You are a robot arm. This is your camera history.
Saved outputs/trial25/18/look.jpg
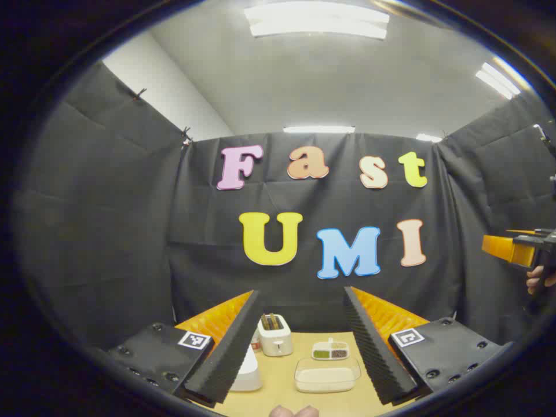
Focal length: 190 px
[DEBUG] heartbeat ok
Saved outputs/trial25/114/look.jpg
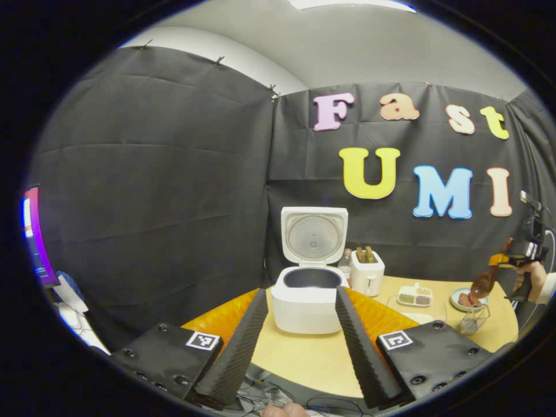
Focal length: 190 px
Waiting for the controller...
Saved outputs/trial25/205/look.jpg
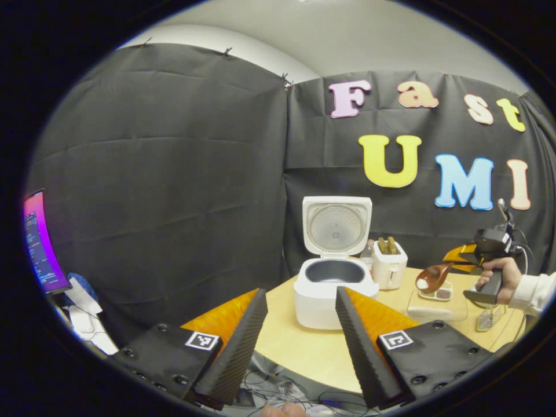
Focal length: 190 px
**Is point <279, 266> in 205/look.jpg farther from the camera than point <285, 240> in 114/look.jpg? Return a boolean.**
true

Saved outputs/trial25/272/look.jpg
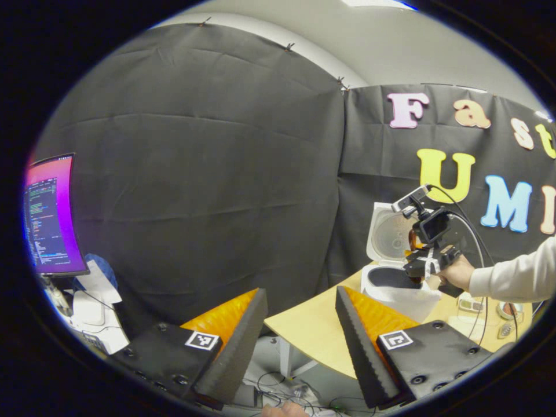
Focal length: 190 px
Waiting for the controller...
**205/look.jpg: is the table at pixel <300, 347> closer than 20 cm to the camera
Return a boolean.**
false

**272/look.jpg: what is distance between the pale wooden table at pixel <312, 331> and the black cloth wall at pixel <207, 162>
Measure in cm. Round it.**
76

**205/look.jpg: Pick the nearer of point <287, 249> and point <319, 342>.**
point <319, 342>

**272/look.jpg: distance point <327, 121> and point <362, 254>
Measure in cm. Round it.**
106

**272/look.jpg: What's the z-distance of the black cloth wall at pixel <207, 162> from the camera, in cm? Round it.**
66

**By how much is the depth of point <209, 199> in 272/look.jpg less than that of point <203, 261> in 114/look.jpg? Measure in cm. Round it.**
25

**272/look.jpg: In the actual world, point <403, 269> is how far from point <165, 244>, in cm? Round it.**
92

